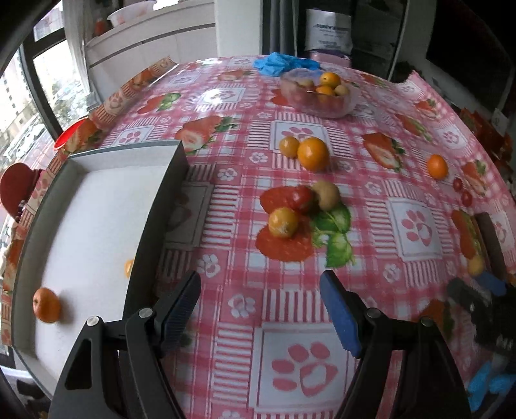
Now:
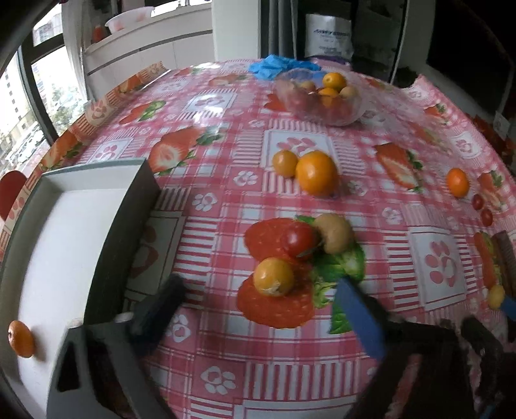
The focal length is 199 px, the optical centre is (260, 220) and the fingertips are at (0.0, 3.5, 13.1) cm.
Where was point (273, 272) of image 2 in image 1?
[283, 215]
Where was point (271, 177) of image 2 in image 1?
[278, 157]
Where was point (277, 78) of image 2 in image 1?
[280, 77]
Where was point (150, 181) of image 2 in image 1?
[183, 158]
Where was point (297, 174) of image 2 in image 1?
[298, 155]
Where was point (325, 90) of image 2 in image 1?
[322, 87]
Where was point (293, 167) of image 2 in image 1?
[295, 150]
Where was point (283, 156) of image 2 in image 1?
[287, 141]
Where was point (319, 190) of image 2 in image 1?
[315, 167]
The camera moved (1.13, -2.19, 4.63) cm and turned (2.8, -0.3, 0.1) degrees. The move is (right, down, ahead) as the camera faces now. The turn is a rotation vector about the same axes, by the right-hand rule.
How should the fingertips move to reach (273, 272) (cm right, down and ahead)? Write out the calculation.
Match in image 1: (283, 215)
Lens distortion: small
Corrected for the turn = (283, 215) rotated by (-2.8, 0.3, -0.1) degrees = (284, 225)
Parallax in y = 225 - 272 = -47 px
Pixels from centre = 225 - 220 = 5 px
Depth = (focal length · move down - pixels from centre · move ahead) / parallax = (199 · (-2.19) - 5 · 4.63) / (-47) = (-435.81 - 23.15) / (-47) = -458.96 / (-47) = 9.8 cm
Right of the camera = (x - centre x) · depth / focal length = (273 - 260) · 9.8 / 199 = 0.6 cm
Down from the camera = (y - centre y) · depth / focal length = (272 - 220) · 9.8 / 199 = 2.6 cm
From the fingertips = (right, down, depth) - fingertips = (0.6, 2.6, 9.8) - (0.0, 3.5, 13.1) = (0.6, -0.9, -3.3) cm
Would closing now pinch that exact spot? maybe
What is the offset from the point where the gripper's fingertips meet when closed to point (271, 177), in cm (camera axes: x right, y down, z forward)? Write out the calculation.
Match in image 1: (278, 157)
Lens distortion: too large to triangulate
Estimated depth ≈ 16.4 cm
Right of the camera = (x - centre x) · depth / focal length = (271 - 260) · 16.4 / 199 = 0.9 cm
Down from the camera = (y - centre y) · depth / focal length = (177 - 220) · 16.4 / 199 = -3.5 cm
From the fingertips = (right, down, depth) - fingertips = (0.9, -3.5, 16.4) - (0.0, 3.5, 13.1) = (0.9, -7.0, 3.3) cm
Would closing now pinch that exact spot? no
